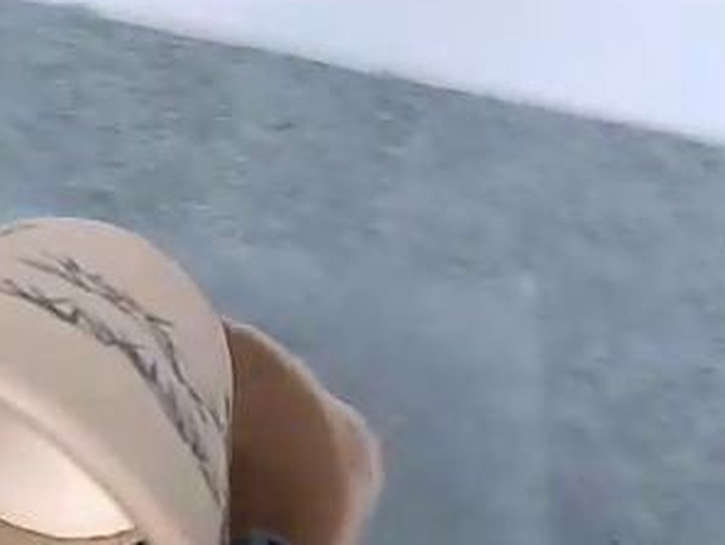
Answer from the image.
Q1. Looking at this photo, would you say the spot at pixel column 147, row 152 is nearer to the camera than the spot at pixel column 543, row 76? Write 1 for yes and 0 for no.
A1. 1

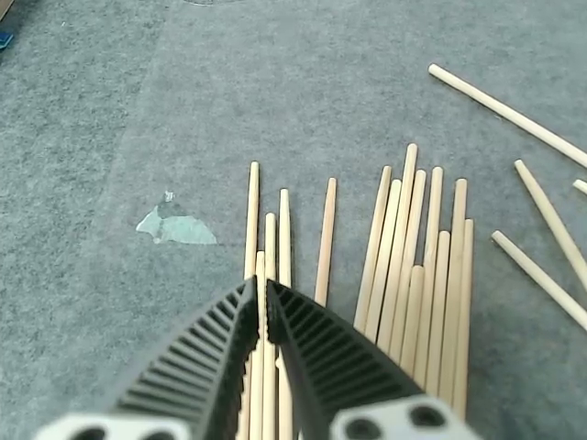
Q2. Looking at this photo, would you say the spot at pixel column 86, row 24 is nearer to the camera than the spot at pixel column 274, row 106? Write 1 for yes and 0 for no.
A2. 0

